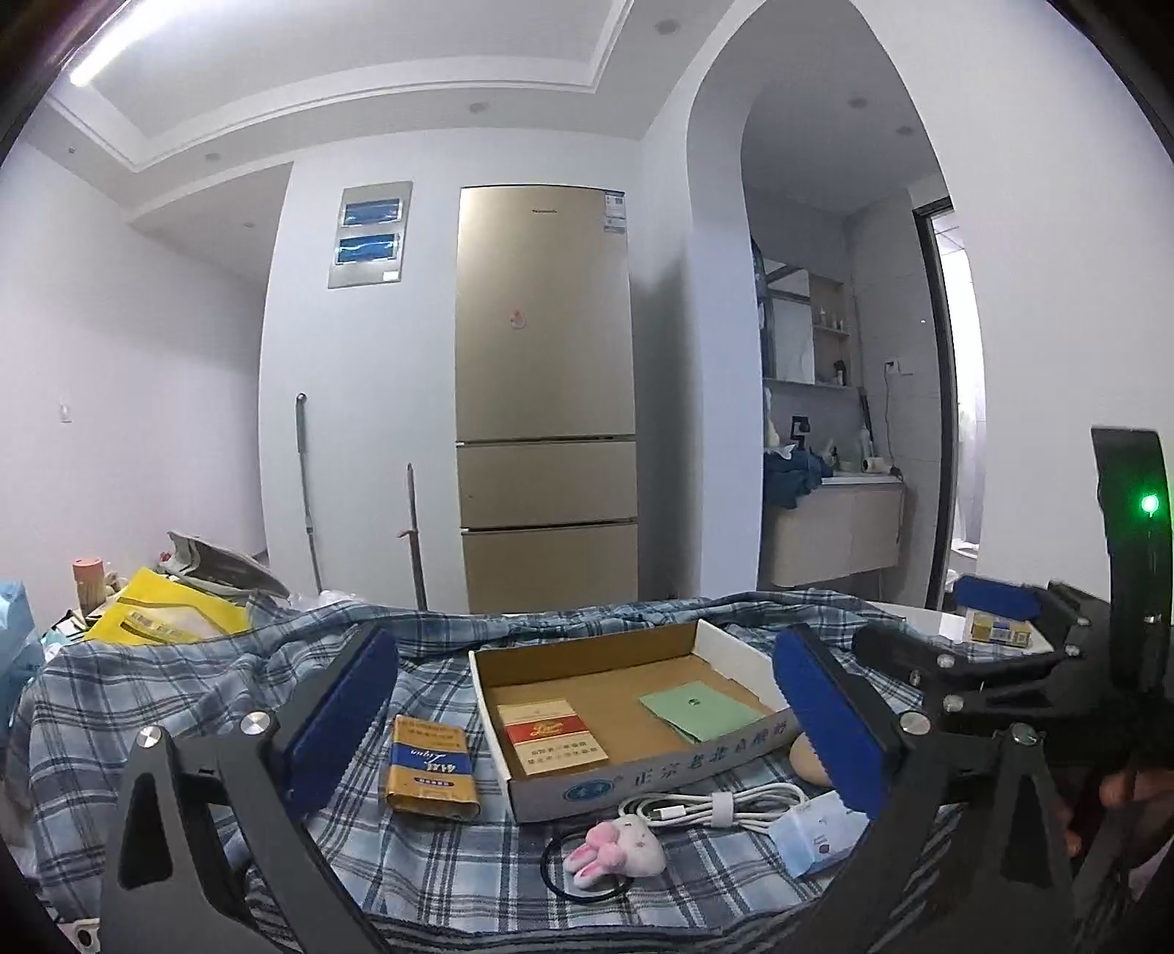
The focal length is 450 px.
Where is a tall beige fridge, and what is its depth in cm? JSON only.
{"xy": [544, 310], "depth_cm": 124.3}
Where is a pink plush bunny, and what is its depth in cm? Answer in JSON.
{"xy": [621, 846], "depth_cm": 17.9}
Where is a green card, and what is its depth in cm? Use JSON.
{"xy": [703, 713], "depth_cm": 33.4}
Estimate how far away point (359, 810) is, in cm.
21.2
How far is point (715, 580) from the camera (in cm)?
153.3
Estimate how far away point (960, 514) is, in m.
1.95
